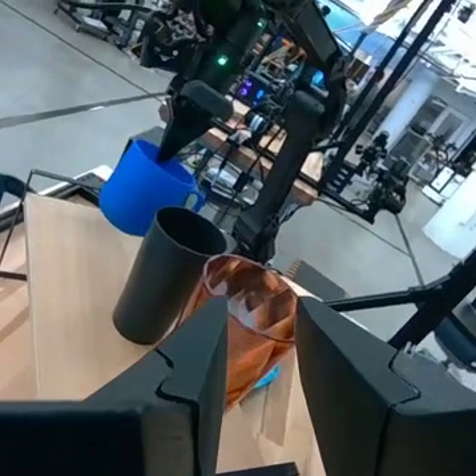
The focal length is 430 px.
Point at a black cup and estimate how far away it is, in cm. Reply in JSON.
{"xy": [148, 313], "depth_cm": 41.7}
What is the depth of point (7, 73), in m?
3.60
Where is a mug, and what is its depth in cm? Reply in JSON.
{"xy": [150, 185], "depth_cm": 50.0}
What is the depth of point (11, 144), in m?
2.76
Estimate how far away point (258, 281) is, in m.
0.35
